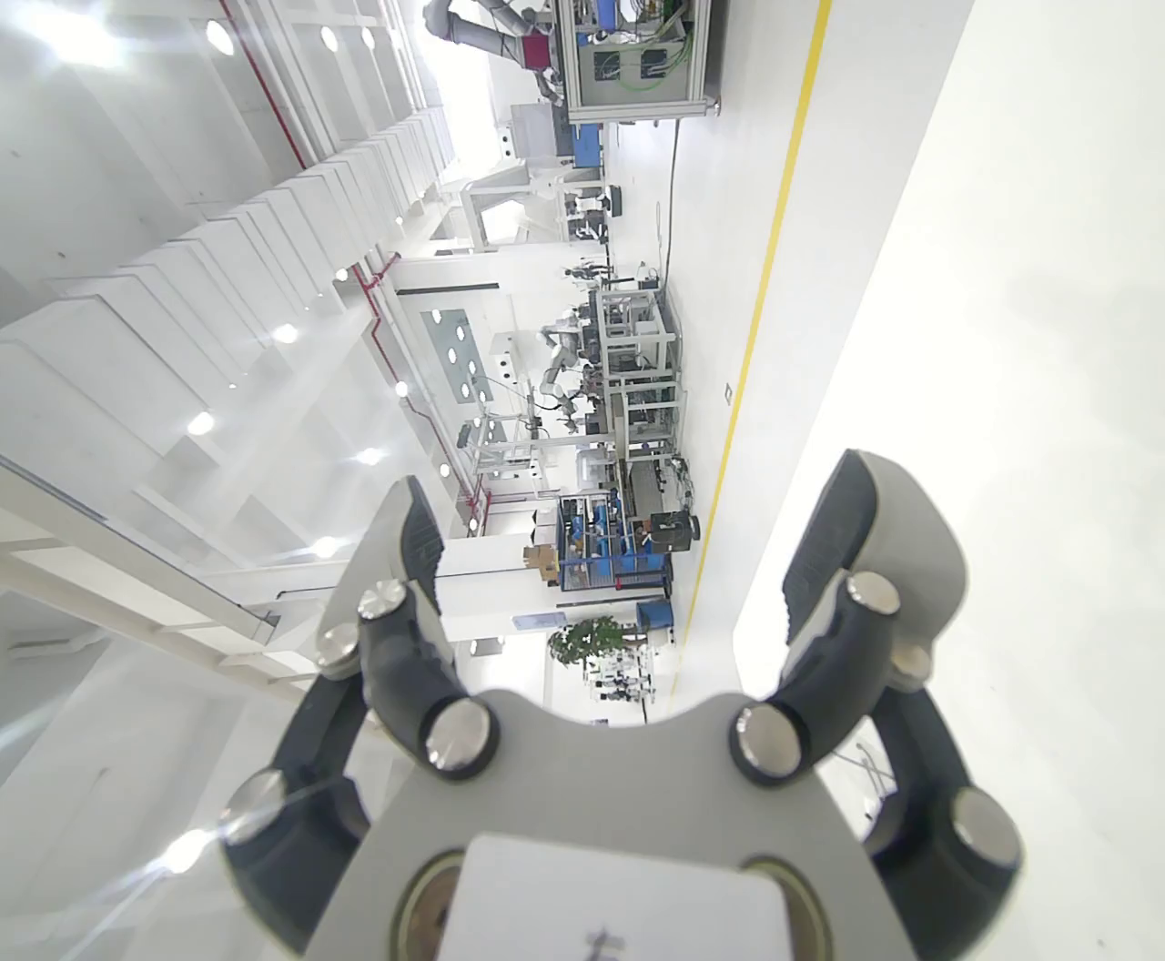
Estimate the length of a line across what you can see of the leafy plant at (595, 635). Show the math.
Physical size ≈ 111.0 cm
Edges: (550, 651), (622, 627)
Apparent size = √((622 − 550)² + (651 − 627)²) = 76 px
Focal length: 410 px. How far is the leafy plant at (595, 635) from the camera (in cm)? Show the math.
Distance from the camera = focal length × physical size ÷ apparent size = 410 × 111.0 ÷ 76 = 598.8 cm
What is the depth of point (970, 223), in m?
0.231
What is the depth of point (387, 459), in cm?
635.3
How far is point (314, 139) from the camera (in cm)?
495.4
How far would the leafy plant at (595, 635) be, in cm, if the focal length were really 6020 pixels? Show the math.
Distance from the camera = focal length × physical size ÷ apparent size = 6020 × 111.0 ÷ 76 = 8792.4 cm
